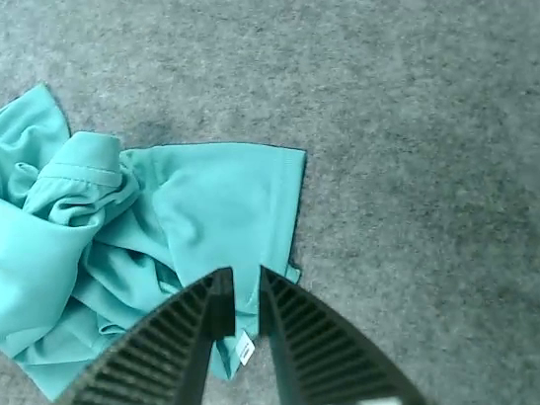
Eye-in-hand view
Operator: How far apart are the point at (x=493, y=117) and the crumpled teal shirt seen at (x=142, y=235) in real space, point to point? No need to be exact. Reply in plain English.
Robot: The estimated distance from the crumpled teal shirt seen at (x=142, y=235) to the point at (x=493, y=117) is 23 centimetres.
Operator: So how far away from us is the crumpled teal shirt seen at (x=142, y=235) in this picture? No need to be exact. Reply in plain English.
Robot: The crumpled teal shirt seen at (x=142, y=235) lies at roughly 26 centimetres from the camera.
Operator: If you measured straight from the point at (x=301, y=32) to the point at (x=508, y=242) with a ruler, what would you get? No need to be exact. Reply in plain English.
Robot: The vector from the point at (x=301, y=32) to the point at (x=508, y=242) has a length of 19 centimetres.
